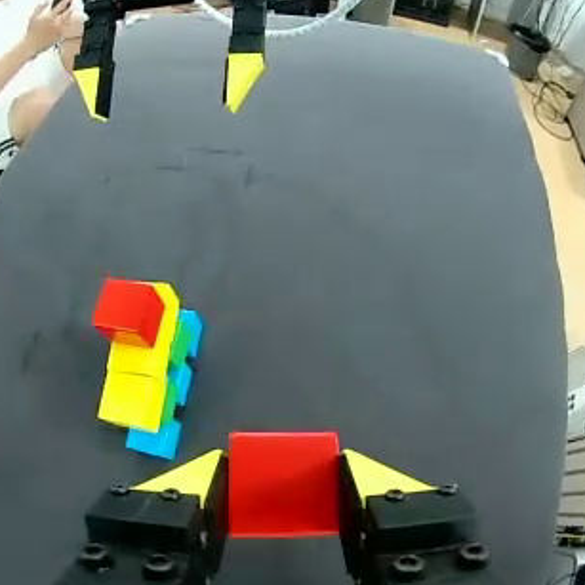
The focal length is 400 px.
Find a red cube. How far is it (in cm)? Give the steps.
Location: (130, 309)
Edges: (123, 341), (135, 281)
Size in the image = √((135 - 123)² + (341 - 281)²) = 61 px
True size ≈ 3.5 cm
Depth = focal length × true size / size in the image = 400 × 3.5 / 61 = 23.0 cm
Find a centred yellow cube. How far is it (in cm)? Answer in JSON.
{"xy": [134, 399], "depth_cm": 21.8}
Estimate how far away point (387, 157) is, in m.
0.411
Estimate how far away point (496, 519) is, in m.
0.257
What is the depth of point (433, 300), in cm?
34.0
